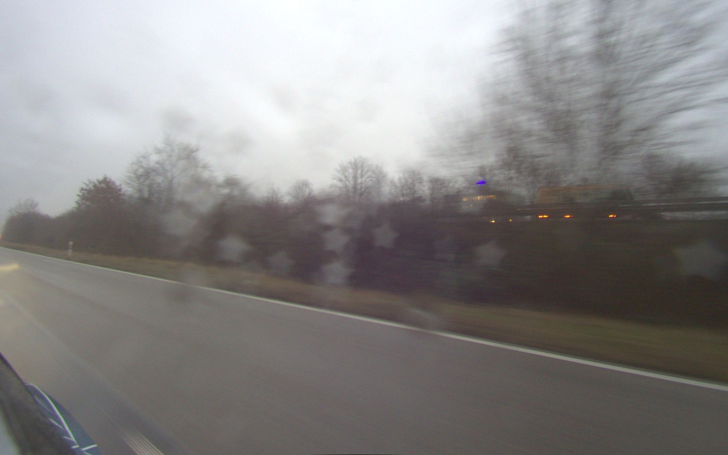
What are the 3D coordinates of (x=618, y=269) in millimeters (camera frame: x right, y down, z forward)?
(5656, 911, 8205)

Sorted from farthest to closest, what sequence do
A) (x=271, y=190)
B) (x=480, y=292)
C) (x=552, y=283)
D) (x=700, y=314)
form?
1. (x=271, y=190)
2. (x=480, y=292)
3. (x=552, y=283)
4. (x=700, y=314)

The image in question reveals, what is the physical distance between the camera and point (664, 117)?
9.57 metres

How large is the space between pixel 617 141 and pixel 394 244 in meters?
7.73

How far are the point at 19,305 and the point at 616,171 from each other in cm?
1406

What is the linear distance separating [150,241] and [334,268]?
19.3m

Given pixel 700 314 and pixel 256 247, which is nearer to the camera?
pixel 700 314

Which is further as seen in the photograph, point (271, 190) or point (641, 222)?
point (271, 190)

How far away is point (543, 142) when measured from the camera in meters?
10.3

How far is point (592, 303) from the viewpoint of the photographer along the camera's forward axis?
27.0 ft

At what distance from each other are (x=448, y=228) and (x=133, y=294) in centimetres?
987

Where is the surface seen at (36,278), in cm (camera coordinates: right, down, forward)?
(-1136, 177, 1333)

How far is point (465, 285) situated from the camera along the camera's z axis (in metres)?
9.48

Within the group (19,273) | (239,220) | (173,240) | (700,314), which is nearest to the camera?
(700,314)

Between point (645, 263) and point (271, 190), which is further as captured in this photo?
point (271, 190)

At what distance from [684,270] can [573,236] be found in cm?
266

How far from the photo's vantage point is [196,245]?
2091 centimetres

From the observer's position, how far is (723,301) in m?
7.12

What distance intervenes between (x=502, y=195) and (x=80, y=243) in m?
40.6

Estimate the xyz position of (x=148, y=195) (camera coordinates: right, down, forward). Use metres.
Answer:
(-16.07, -2.26, 29.03)

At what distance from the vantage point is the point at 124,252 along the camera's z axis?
88.2ft

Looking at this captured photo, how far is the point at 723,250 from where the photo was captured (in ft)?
24.5

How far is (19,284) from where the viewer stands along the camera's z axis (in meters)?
11.3
